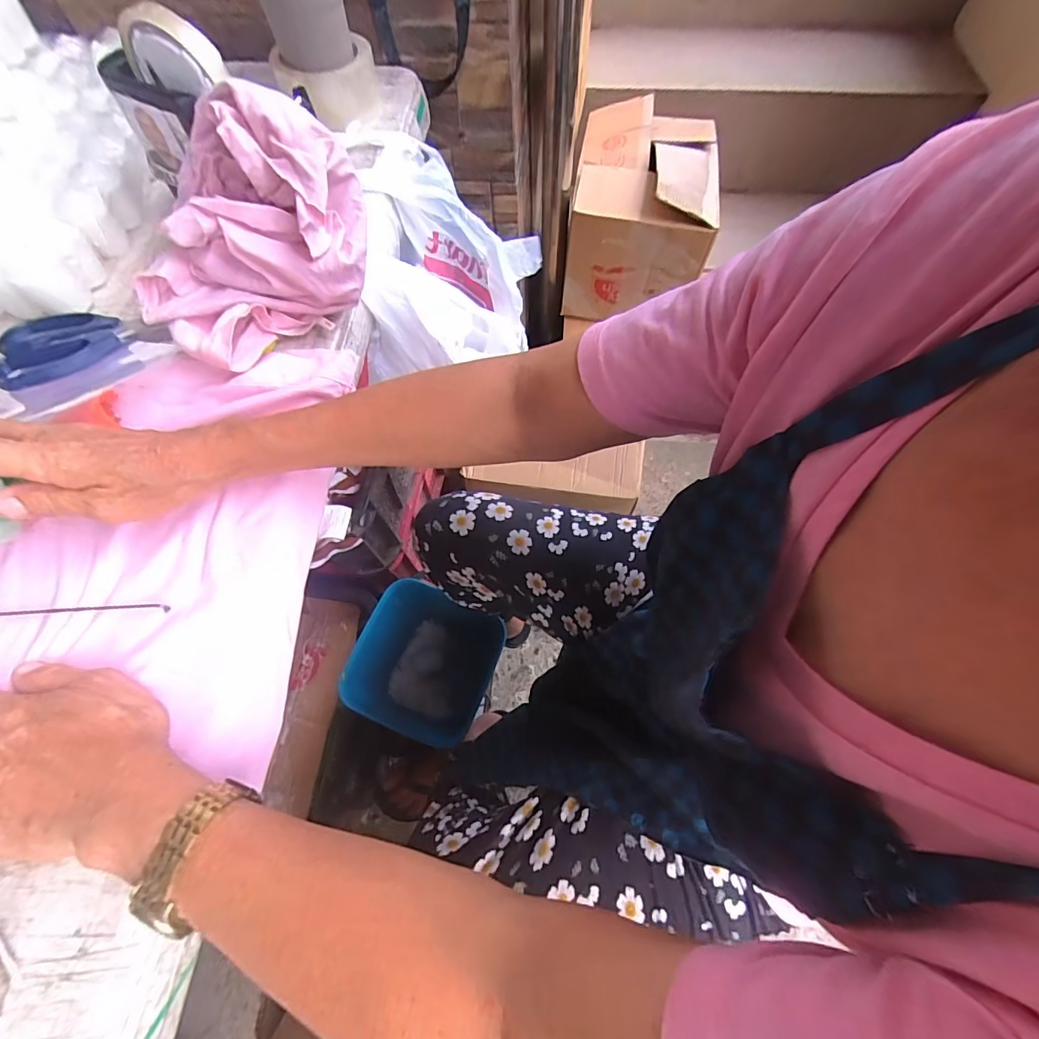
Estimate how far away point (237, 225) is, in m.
0.287
